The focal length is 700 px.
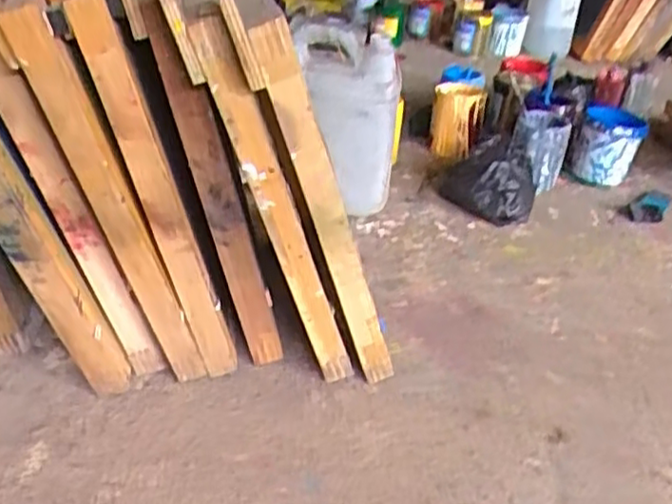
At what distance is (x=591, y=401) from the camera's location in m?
0.88

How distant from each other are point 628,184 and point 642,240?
0.690 feet

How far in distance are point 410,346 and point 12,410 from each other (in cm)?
50.2

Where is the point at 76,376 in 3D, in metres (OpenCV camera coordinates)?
(-0.315, 0.151, 0.834)

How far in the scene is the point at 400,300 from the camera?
3.393 ft

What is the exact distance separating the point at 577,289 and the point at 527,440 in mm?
336

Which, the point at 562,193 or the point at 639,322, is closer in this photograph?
the point at 639,322

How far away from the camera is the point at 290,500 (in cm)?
72.5

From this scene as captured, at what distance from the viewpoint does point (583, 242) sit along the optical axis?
119.9cm

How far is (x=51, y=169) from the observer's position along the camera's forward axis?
2.283 ft

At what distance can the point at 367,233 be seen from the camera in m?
1.18

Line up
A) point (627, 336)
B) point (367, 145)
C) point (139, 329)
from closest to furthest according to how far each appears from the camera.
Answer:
point (139, 329) → point (627, 336) → point (367, 145)

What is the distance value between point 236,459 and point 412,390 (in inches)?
9.55

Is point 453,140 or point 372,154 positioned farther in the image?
point 453,140

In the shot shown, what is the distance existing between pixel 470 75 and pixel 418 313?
0.71 m

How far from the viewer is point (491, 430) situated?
0.84m

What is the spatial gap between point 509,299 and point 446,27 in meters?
1.33

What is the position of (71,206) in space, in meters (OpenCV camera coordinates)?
(-0.274, -0.047, 0.711)

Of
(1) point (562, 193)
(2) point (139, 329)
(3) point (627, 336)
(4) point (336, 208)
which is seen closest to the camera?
(4) point (336, 208)

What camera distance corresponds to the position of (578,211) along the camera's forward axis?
1.29m

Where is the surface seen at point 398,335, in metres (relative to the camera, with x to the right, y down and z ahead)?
(0.084, 0.113, 0.955)

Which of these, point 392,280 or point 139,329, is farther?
point 392,280

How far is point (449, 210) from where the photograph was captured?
126.2 cm
